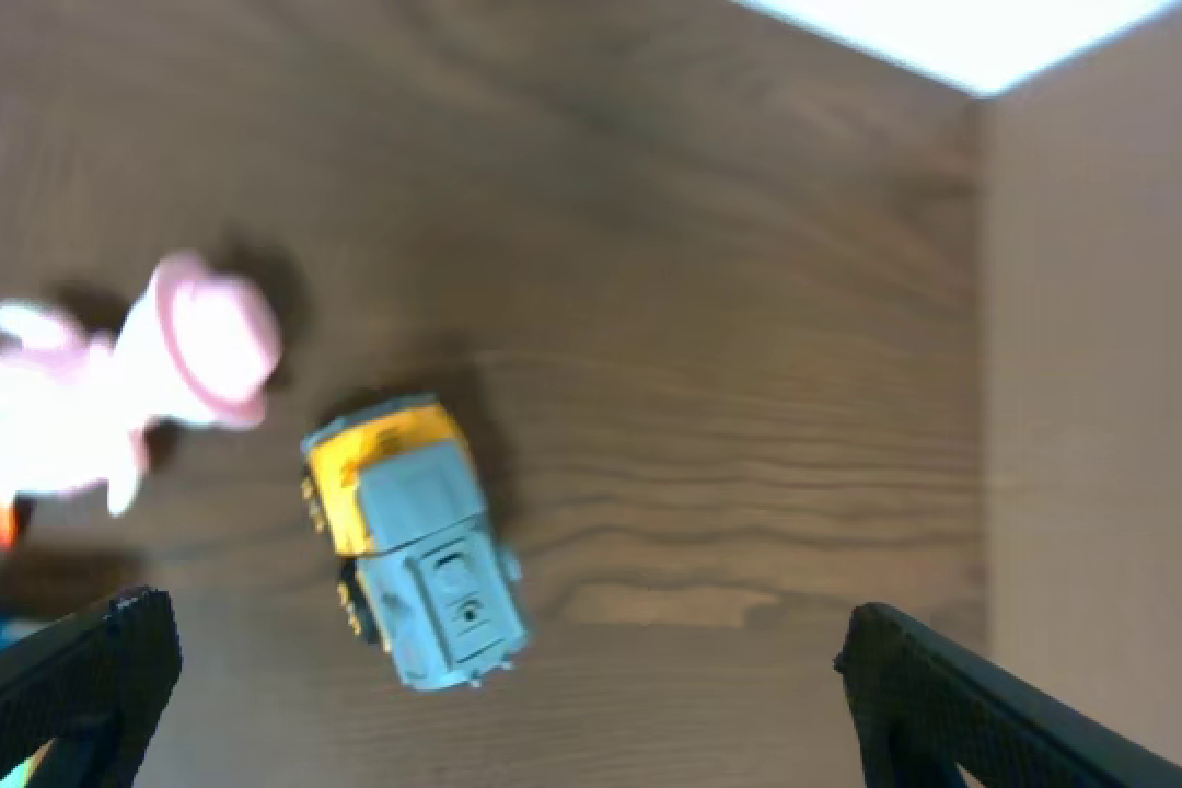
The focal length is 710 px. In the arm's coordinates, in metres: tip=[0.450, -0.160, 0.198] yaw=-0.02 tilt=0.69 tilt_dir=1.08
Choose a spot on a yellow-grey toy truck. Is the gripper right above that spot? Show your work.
Yellow-grey toy truck: pixel (419, 574)
Going straight down, the gripper lands at: (325, 559)
Error right in the image ≈ 0.023 m
Error up in the image ≈ -0.002 m
Image right, in the arm's axes = (cos(yaw), sin(yaw)) = (cos(-0.02), sin(-0.02)) = (1.000, -0.020)
Image up, in the arm's axes = (-sin(yaw), cos(yaw)) = (0.020, 1.000)
Move = error right · image right + error up · image up = 0.023 · (1.000, -0.020) + (-0.002) · (0.020, 1.000) = (0.023, -0.002) m
Goal = tip + move = (0.450, -0.160) + (0.023, -0.002) = (0.473, -0.162) m
Distance to move = √(0.023² + (-0.002)²) = 0.023 m
Lined up (within 0.02 m)? 0.023 ≥ 0.02, so no
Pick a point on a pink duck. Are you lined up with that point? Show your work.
Pink duck: pixel (106, 395)
Going straight down, the gripper lands at: (325, 559)
Error right in the image ≈ -0.079 m
Error up in the image ≈ 0.056 m
Image right, in the arm's axes = (cos(yaw), sin(yaw)) = (cos(-0.02), sin(-0.02)) = (1.000, -0.020)
Image up, in the arm's axes = (-sin(yaw), cos(yaw)) = (0.020, 1.000)
Move = error right · image right + error up · image up = -0.079 · (1.000, -0.020) + 0.056 · (0.020, 1.000) = (-0.078, 0.058) m
Goal = tip + move = (0.450, -0.160) + (-0.078, 0.058) = (0.372, -0.102) m
Distance to move = √((-0.078)² + 0.058²) = 0.097 m
Lined up (within 0.02 m)? 0.097 ≥ 0.02, so no
